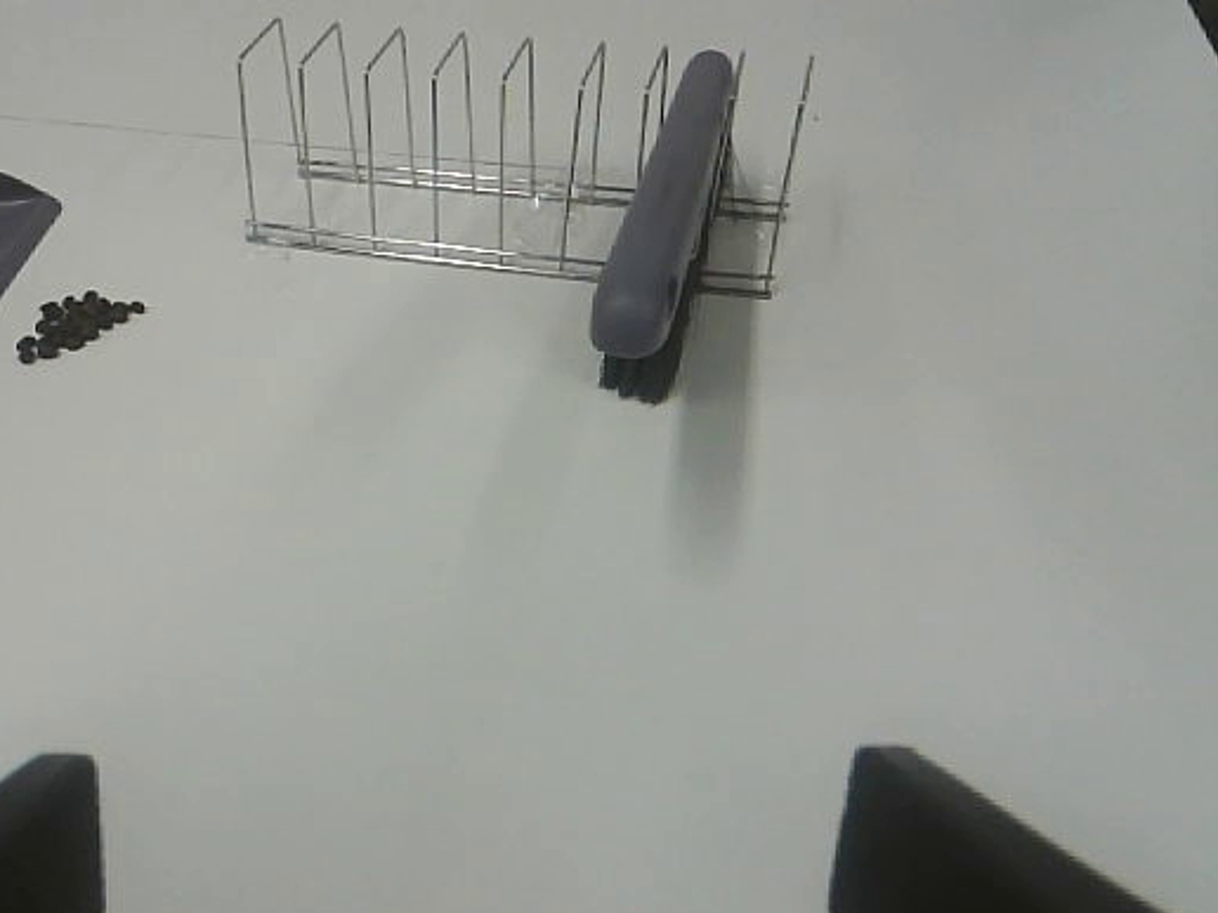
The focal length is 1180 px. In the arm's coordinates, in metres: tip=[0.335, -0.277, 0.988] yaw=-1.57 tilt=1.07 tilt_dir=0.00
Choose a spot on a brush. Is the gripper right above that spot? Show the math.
Brush: pixel (666, 201)
Going straight down, the gripper lands: below the picture
Offset right in the picture ≈ 0.093 m
Offset up in the picture ≈ 0.369 m
Picture right, in the arm's axes = (cos(yaw), sin(yaw)) = (cos(-1.57), sin(-1.57)) = (0.001, -1.000)
Picture up, in the arm's axes = (-sin(yaw), cos(yaw)) = (1.000, 0.001)
Move = offset right × picture right + offset up × picture up = 0.093 × (0.001, -1.000) + 0.369 × (1.000, 0.001) = (0.369, -0.093) m
Goal = tip + move = (0.335, -0.277) + (0.369, -0.093) = (0.704, -0.370) m
Distance to move = √(0.369² + (-0.093)²) = 0.381 m
Lined up (within 0.02 m)? 0.381 ≥ 0.02, so no
